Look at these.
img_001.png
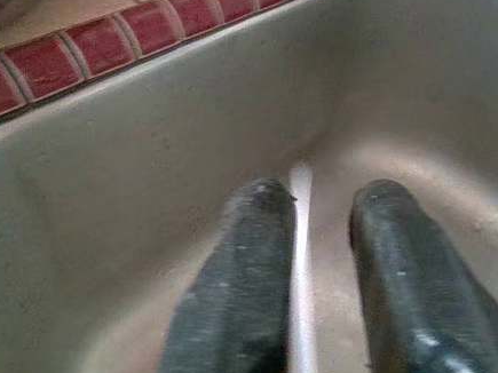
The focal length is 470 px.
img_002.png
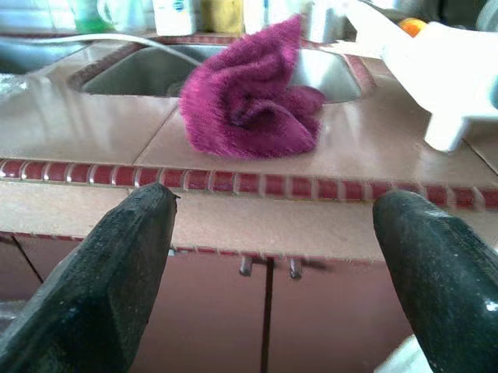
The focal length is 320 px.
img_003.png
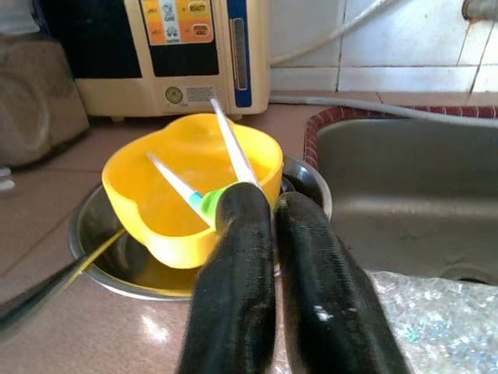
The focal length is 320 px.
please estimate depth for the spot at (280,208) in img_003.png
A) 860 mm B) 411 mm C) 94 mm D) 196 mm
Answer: C
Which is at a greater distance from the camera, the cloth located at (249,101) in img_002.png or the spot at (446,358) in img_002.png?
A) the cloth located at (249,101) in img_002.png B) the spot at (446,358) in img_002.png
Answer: A
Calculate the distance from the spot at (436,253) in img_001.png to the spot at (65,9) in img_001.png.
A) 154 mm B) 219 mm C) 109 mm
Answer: A
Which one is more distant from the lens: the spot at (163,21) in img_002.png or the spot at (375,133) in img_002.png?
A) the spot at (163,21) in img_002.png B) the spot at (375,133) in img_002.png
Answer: A
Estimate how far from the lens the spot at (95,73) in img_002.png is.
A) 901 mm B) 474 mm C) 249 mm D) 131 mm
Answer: B
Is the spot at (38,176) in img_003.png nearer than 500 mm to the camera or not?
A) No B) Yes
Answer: B
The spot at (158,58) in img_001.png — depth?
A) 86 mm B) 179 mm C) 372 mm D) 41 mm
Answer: B
